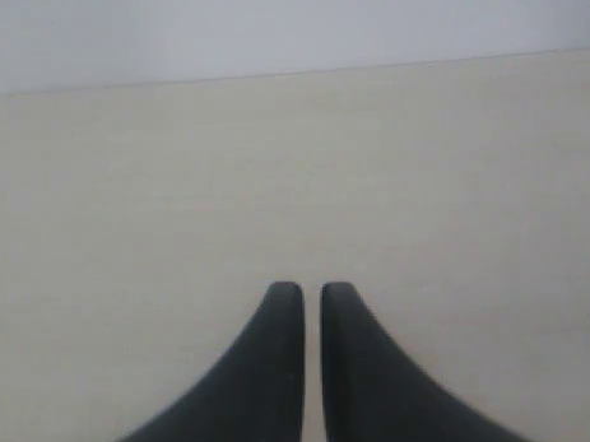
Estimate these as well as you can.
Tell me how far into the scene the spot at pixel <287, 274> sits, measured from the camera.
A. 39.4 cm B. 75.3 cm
A
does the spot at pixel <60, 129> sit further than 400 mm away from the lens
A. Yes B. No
A
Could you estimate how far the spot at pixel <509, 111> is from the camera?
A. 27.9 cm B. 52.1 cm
B
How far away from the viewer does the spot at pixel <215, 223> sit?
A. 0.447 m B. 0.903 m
A
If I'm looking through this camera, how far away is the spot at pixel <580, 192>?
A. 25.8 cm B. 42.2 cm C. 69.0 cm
B
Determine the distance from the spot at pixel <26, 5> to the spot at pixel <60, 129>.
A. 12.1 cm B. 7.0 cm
A
